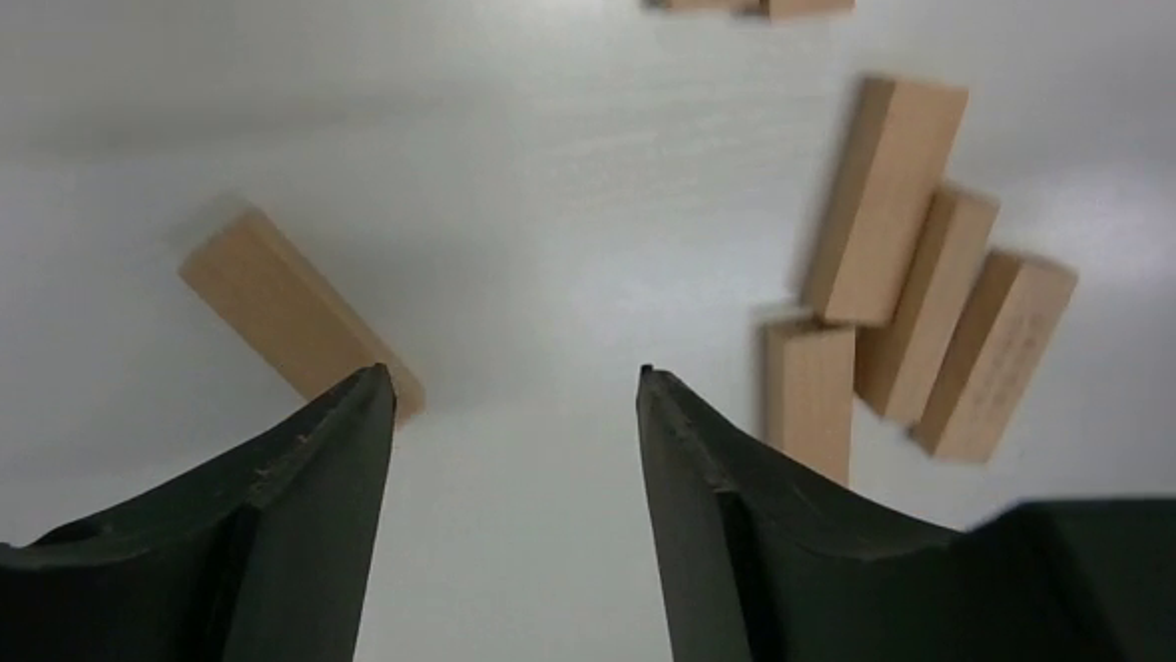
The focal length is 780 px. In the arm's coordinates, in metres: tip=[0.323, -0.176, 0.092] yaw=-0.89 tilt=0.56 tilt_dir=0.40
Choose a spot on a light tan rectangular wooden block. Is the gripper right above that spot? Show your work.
Light tan rectangular wooden block: pixel (248, 272)
Where the gripper would land: (469, 253)
Offset right in the picture ≈ -0.061 m
Offset up in the picture ≈ 0.001 m
Picture right, in the arm's axes = (cos(yaw), sin(yaw)) = (cos(-0.89), sin(-0.89)) = (0.629, -0.777)
Picture up, in the arm's axes = (-sin(yaw), cos(yaw)) = (0.777, 0.629)
Move = offset right · picture right + offset up · picture up = -0.061 · (0.629, -0.777) + 0.001 · (0.777, 0.629) = (-0.038, 0.048) m
New position = tip + move = (0.323, -0.176) + (-0.038, 0.048) = (0.285, -0.128) m
Distance to move = √((-0.038)² + 0.048²) = 0.061 m
Lined up (within 0.02 m)? 0.061 ≥ 0.02, so no
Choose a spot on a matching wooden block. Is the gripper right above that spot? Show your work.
Matching wooden block: pixel (810, 355)
Where the gripper would land: (469, 253)
Offset right in the picture ≈ 0.106 m
Offset up in the picture ≈ -0.036 m
Picture right, in the arm's axes = (cos(yaw), sin(yaw)) = (cos(-0.89), sin(-0.89)) = (0.629, -0.777)
Picture up, in the arm's axes = (-sin(yaw), cos(yaw)) = (0.777, 0.629)
Move = offset right · picture right + offset up · picture up = 0.106 · (0.629, -0.777) + (-0.036) · (0.777, 0.629) = (0.039, -0.105) m
New position = tip + move = (0.323, -0.176) + (0.039, -0.105) = (0.362, -0.281) m
Distance to move = √(0.039² + (-0.105)²) = 0.112 m
Lined up (within 0.02 m)? 0.112 ≥ 0.02, so no
